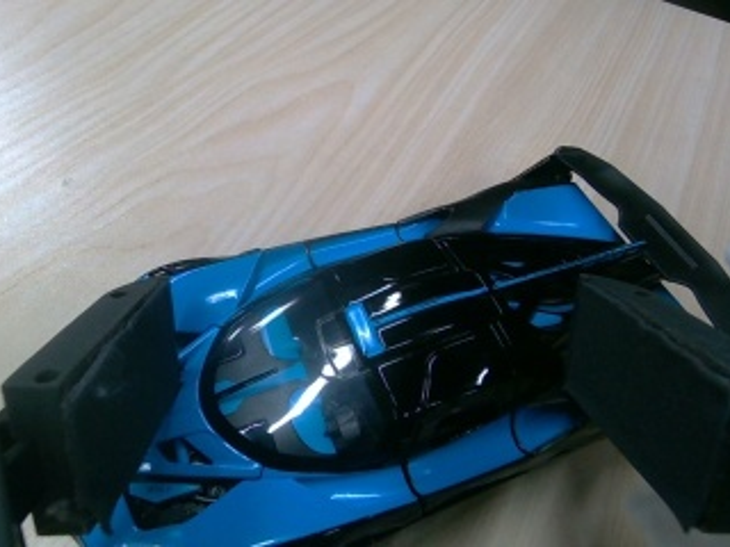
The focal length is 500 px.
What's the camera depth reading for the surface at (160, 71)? 18.8 centimetres
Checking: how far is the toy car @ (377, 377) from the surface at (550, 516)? 5.8 centimetres
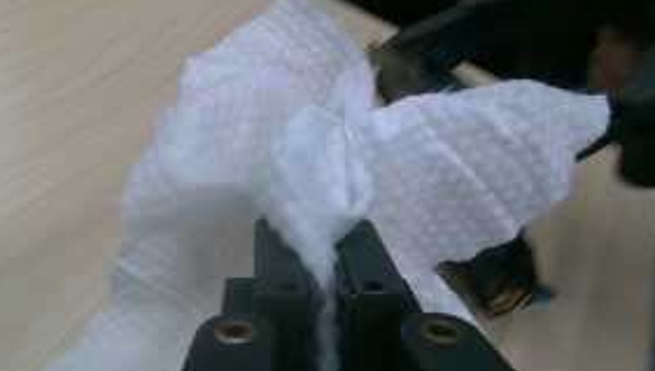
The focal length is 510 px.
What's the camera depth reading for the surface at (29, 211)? 22.4 centimetres
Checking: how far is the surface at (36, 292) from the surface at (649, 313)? 32.2 centimetres
